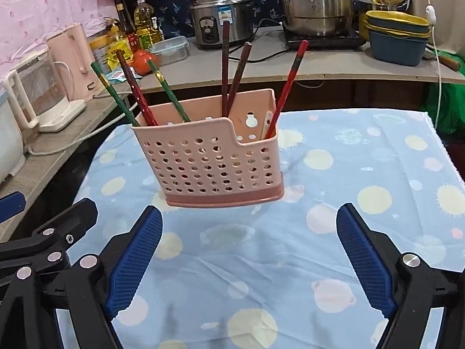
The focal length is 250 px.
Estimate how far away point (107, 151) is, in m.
0.532
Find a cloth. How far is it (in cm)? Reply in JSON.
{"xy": [251, 300], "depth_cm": 24.3}
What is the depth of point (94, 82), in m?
0.675
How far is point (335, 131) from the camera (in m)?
0.472
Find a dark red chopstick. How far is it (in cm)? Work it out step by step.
Pixel: (235, 82)
Opposite edges: (227, 110), (249, 42)
Apparent span = sqrt((249 - 227)^2 + (110 - 42)^2) = 71 px
Real span ≈ 8.9 cm
Depth = focal length * real span / apparent span = 250 * 8.9 / 71 = 31.3 cm
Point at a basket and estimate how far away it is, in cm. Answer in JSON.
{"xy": [212, 160], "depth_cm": 31.8}
